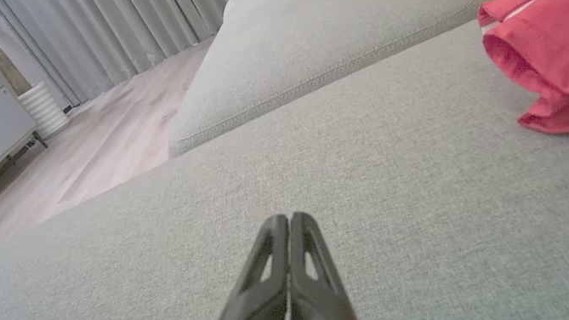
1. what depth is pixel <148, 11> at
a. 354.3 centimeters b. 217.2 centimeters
a. 354.3 centimeters
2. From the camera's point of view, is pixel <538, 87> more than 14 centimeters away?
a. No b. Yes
b. Yes
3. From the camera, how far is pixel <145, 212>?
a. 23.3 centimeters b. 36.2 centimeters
b. 36.2 centimeters
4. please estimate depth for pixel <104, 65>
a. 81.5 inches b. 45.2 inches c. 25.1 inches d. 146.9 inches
d. 146.9 inches
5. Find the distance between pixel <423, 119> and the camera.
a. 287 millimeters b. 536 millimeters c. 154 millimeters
a. 287 millimeters
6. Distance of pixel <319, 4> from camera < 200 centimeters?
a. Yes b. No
a. Yes
